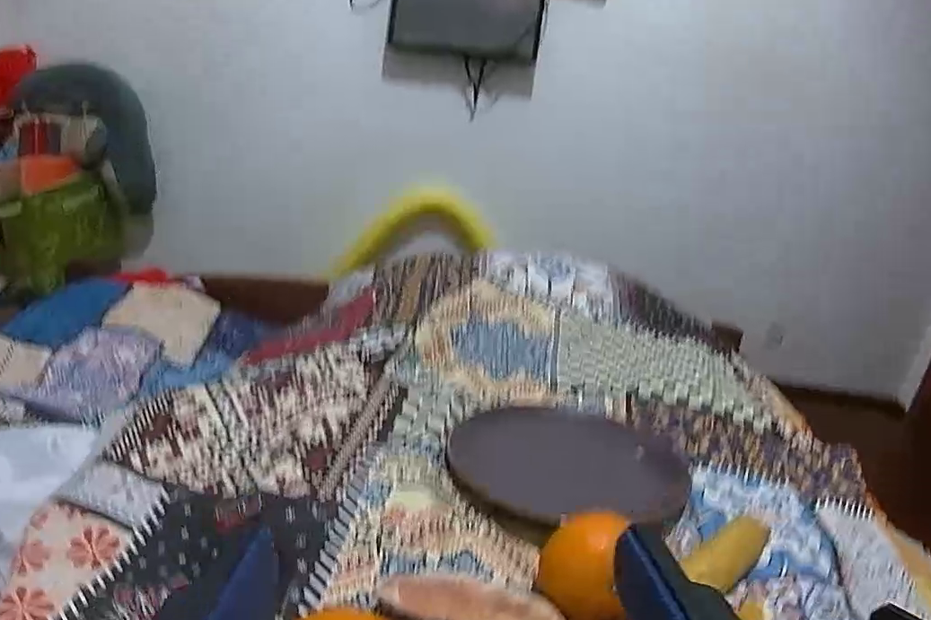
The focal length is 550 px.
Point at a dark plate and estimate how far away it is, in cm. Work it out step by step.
Position in the image: (543, 467)
Edge pixels: (447, 445), (688, 493)
Span in pixels = sqrt((688 - 447)^2 + (493 - 445)^2) = 246 px
Actual span: about 19.0 cm
Distance from the camera = focal length * actual span / span in pixels = 550 * 19.0 / 246 = 42.5 cm
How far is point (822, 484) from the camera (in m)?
0.453
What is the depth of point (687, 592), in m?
0.090
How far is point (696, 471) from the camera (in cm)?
43.7
